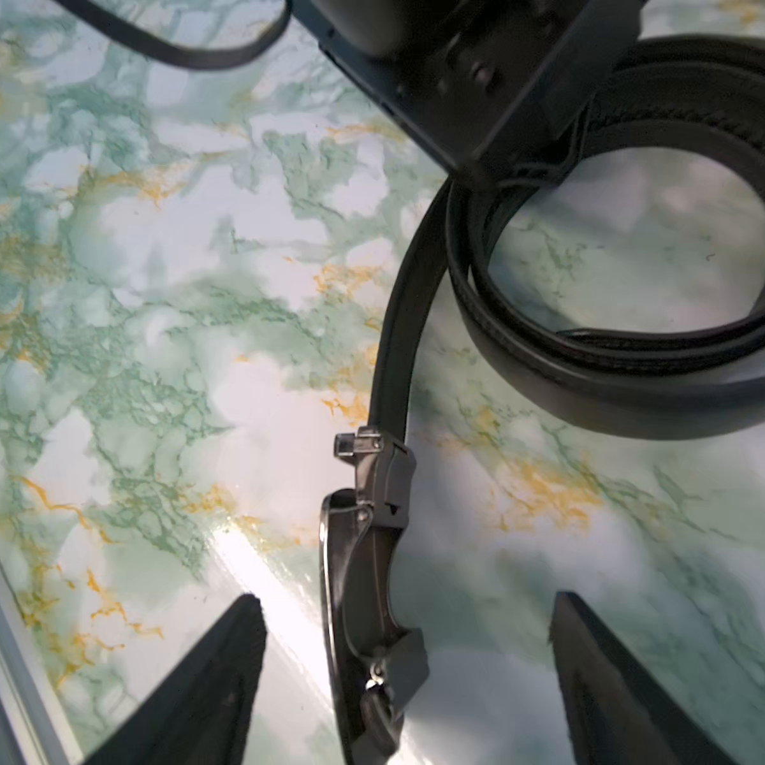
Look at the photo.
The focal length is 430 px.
If you crop this photo a little at a time from the top edge, which of the belt at (757, 104) or the dark metal buckle at (378, 657) gets cut off first? Answer: the belt
If the screen darkens row by row starting at the bottom, which of the dark metal buckle at (378, 657) or the belt at (757, 104) goes dark first? Answer: the dark metal buckle
Which would be the incorrect pick if the instruction was 'take the one on the left in this view', the dark metal buckle at (378, 657) or the belt at (757, 104)? Answer: the belt
Suppose the image is mirrored across its vertical midline. Is the belt at (757, 104) then right or left of centre? Answer: left
